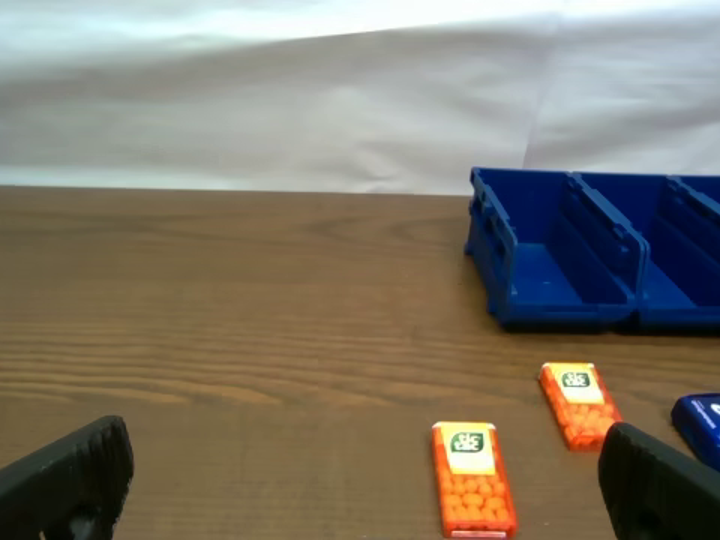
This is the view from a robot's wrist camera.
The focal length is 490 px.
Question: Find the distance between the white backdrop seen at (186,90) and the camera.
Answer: The depth is 55.3 centimetres.

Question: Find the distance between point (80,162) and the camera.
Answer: The depth is 59.7 centimetres.

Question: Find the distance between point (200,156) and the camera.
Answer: The depth is 59.3 centimetres.

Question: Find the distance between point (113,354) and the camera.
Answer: The depth is 35.6 centimetres.

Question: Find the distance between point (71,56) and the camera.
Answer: The depth is 53.5 centimetres.

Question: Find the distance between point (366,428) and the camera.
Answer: The depth is 30.6 centimetres.

